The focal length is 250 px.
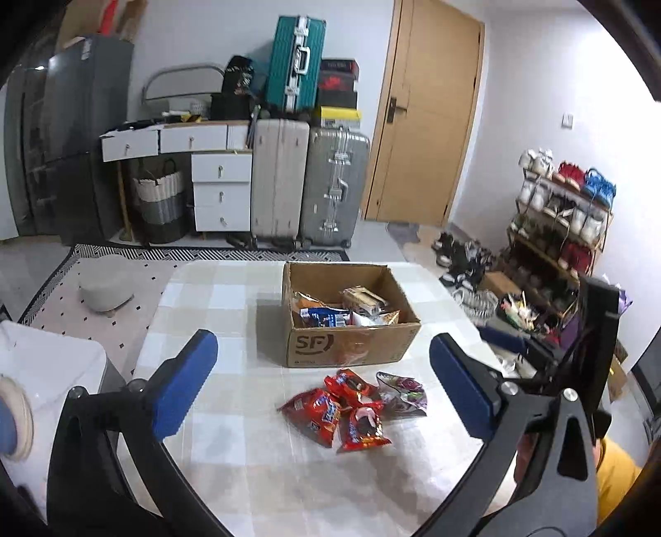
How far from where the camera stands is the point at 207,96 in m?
1.419

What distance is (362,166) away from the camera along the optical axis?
1.597 metres

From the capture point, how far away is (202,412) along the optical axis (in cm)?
28.6

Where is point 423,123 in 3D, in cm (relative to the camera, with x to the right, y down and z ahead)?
(94.6, -129.3, 204.4)

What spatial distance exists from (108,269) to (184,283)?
0.853 m

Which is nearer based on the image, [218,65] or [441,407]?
[441,407]

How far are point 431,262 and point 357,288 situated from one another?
5.270ft

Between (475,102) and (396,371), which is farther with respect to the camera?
(475,102)

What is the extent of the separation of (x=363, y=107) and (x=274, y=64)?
0.912 meters

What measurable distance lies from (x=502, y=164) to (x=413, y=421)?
2505 millimetres

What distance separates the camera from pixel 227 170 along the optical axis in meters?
1.430

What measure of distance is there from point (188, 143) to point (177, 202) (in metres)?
0.445

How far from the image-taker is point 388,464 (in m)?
0.261

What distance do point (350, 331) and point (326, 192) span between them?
1396mm

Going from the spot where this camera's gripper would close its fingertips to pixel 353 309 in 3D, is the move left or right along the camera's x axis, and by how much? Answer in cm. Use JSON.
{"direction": "right", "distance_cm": 5.3}

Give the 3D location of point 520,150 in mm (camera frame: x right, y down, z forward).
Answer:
(1780, -987, 1629)

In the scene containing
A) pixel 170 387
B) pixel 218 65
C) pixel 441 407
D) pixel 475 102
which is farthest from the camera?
pixel 475 102

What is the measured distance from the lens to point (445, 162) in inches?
90.77

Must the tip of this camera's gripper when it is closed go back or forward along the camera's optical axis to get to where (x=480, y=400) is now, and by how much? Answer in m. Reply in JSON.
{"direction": "back", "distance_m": 0.068}

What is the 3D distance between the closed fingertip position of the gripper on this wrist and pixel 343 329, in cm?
24.4

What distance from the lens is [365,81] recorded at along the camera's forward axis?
1734 mm

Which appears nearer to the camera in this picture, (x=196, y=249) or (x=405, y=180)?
(x=196, y=249)

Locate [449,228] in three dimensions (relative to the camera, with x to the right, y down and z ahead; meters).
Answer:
(1.441, -0.353, 2.662)

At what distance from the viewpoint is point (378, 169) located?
2.224 meters

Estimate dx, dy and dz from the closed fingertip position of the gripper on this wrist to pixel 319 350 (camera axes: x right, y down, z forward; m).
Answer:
(-0.007, 0.108, 0.251)

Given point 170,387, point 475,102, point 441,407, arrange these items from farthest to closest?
1. point 475,102
2. point 441,407
3. point 170,387

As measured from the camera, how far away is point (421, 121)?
2.032 metres
